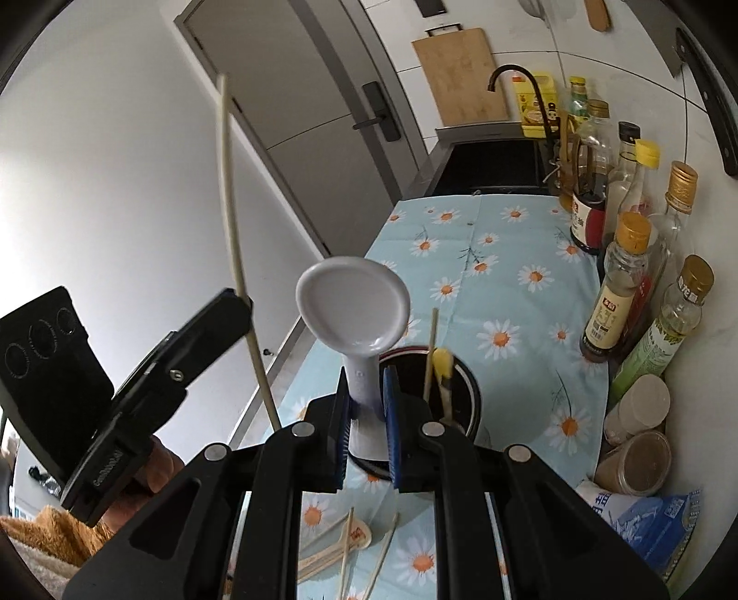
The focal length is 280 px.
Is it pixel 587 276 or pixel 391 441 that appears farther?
pixel 587 276

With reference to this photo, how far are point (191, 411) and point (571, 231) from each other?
5.630 feet

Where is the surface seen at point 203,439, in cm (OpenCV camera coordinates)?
(-92.7, 76.0, 129.6)

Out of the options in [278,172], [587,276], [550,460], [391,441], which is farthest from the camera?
[278,172]

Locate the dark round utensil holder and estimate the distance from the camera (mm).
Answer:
(466, 388), 189 mm

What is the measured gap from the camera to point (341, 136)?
1.14 meters

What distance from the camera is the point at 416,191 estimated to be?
72.6 centimetres

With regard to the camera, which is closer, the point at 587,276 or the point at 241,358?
the point at 587,276

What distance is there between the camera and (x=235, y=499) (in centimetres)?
5.9

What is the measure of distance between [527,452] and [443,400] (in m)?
0.17

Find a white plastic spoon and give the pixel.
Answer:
(353, 299)

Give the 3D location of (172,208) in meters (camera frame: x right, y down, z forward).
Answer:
(-0.936, -0.472, 1.081)

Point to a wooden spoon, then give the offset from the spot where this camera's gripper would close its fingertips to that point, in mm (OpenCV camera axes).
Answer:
(359, 534), offset (-8, 233, 126)

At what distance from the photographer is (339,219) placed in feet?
5.27

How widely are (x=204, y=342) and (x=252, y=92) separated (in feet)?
5.01

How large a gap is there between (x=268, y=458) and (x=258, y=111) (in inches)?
62.62

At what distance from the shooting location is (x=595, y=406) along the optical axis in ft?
0.78

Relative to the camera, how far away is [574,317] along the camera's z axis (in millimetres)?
323

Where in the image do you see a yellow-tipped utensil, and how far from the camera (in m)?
(443, 364), 0.200 m

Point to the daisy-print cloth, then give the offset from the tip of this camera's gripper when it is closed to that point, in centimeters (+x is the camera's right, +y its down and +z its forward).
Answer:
(498, 259), offset (23.1, -11.8, 32.4)

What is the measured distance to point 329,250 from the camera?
1.88 metres

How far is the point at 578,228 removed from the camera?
36.7cm
